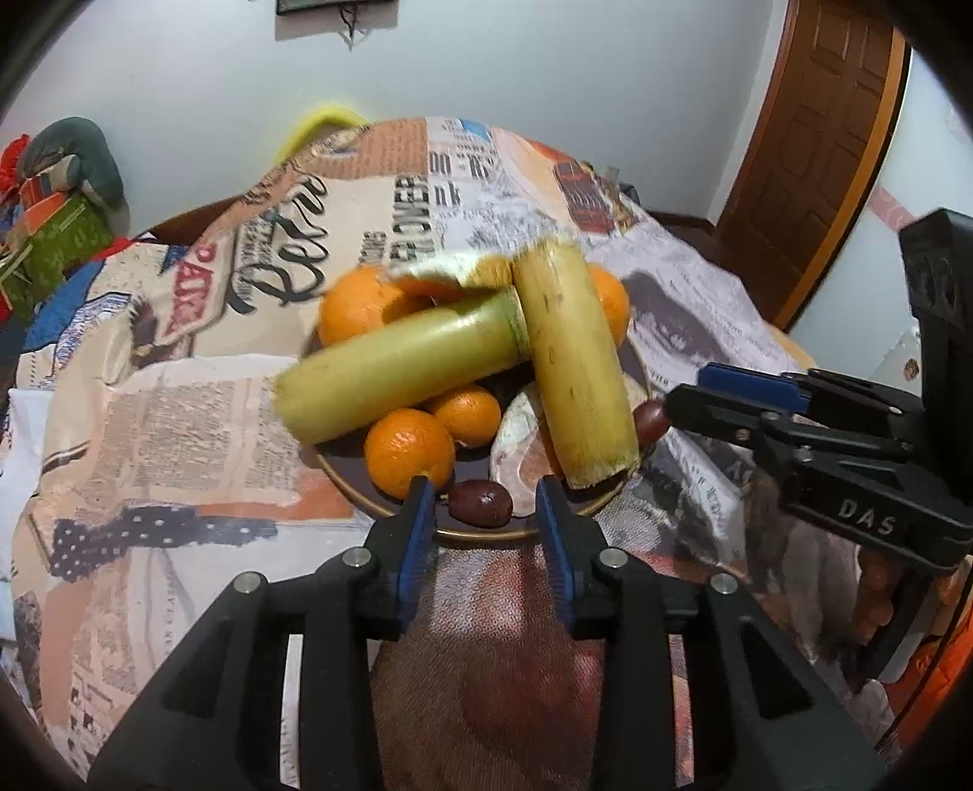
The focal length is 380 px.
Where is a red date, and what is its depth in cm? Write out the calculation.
Location: (481, 502)
Opposite edges: (447, 504), (512, 504)
Apparent span = 512 − 447 = 65 px
Actual span ≈ 2.6 cm
Distance from the camera = focal length × actual span / apparent span = 380 × 2.6 / 65 = 15.2 cm
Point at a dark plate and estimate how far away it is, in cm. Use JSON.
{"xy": [341, 474], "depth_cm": 14.8}
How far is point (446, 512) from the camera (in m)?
0.15
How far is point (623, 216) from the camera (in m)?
0.41
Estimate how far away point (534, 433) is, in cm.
16.5
